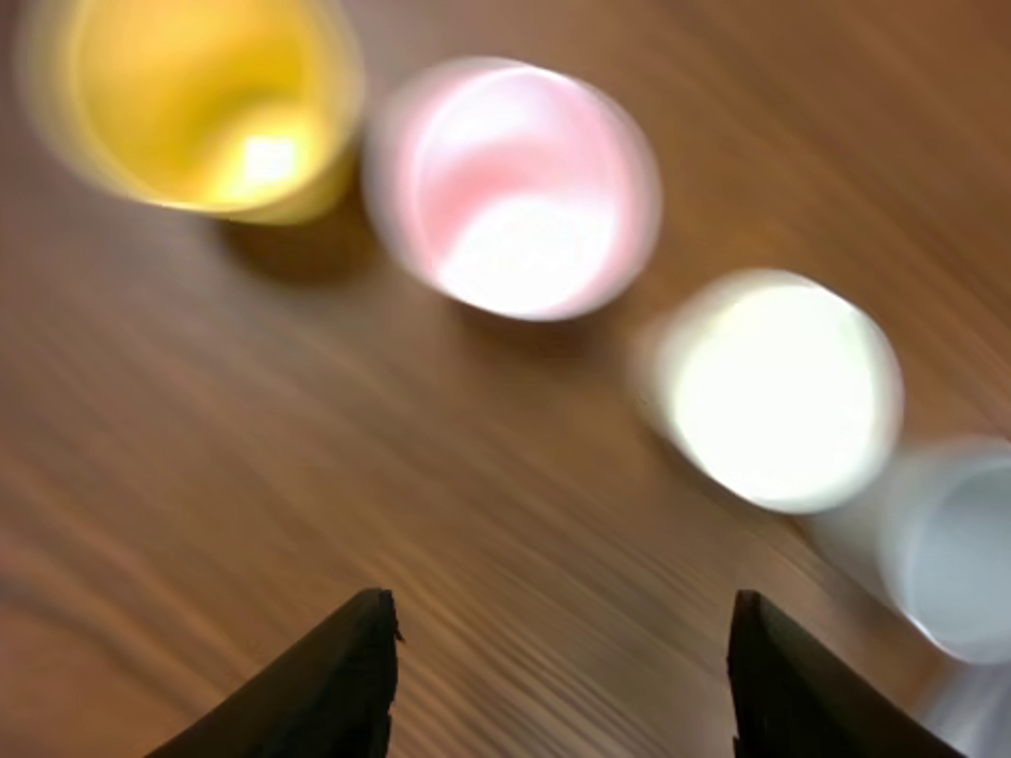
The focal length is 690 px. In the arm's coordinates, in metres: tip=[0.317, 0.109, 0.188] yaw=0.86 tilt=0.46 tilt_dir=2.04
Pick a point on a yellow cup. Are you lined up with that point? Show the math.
Yellow cup: pixel (194, 93)
Going straight down, the gripper lands at: (476, 440)
Error right in the picture ≈ -0.110 m
Error up in the picture ≈ 0.135 m
Picture right, in the arm's axes = (cos(yaw), sin(yaw)) = (cos(0.86), sin(0.86)) = (0.652, 0.758)
Picture up, in the arm's axes = (-sin(yaw), cos(yaw)) = (-0.758, 0.652)
Move = error right × picture right + error up × picture up = -0.110 × (0.652, 0.758) + 0.135 × (-0.758, 0.652) = (-0.174, 0.005) m
New position = tip + move = (0.317, 0.109) + (-0.174, 0.005) = (0.143, 0.114) m
Length of the move = √((-0.174)² + 0.005²) = 0.174 m
Lined up (within 0.02 m)? 0.174 ≥ 0.02, so no
